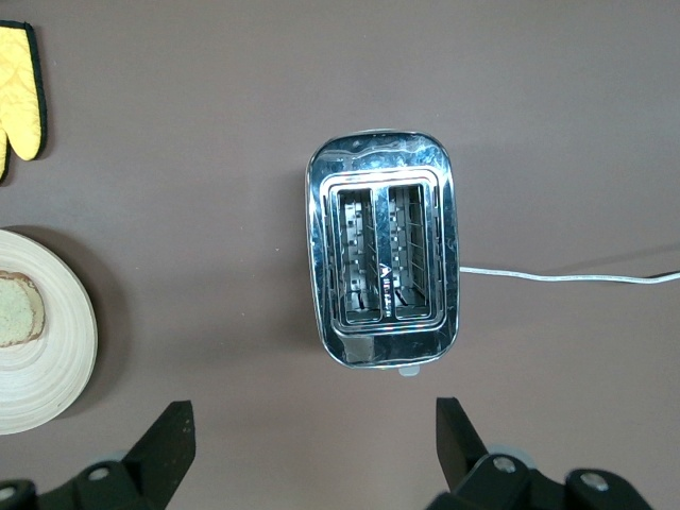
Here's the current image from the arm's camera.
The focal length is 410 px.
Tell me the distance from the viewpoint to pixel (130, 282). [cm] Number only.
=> 61.1
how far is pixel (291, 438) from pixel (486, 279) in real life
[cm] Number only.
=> 38.5
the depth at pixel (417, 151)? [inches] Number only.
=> 16.1
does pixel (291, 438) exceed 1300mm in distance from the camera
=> no
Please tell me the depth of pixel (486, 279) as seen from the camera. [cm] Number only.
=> 60.9
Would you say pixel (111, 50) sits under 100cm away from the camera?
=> yes
